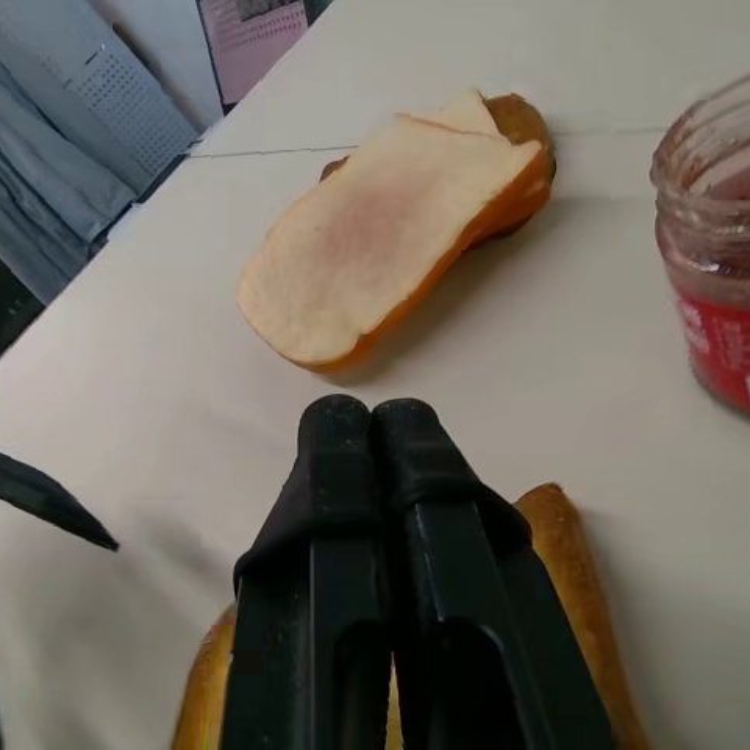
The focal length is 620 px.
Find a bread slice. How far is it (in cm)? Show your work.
Position in the image: (361, 249)
Opposite edges: (266, 339), (479, 134)
Apparent size = sqrt((479 - 266)^2 + (339 - 134)^2) = 296 px
Physical size ≈ 13.8 cm
Distance = focal length * physical size / apparent size = 620 * 13.8 / 296 = 28.9 cm
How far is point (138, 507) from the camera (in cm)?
33.2
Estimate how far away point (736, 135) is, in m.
0.149
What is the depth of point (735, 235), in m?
0.140
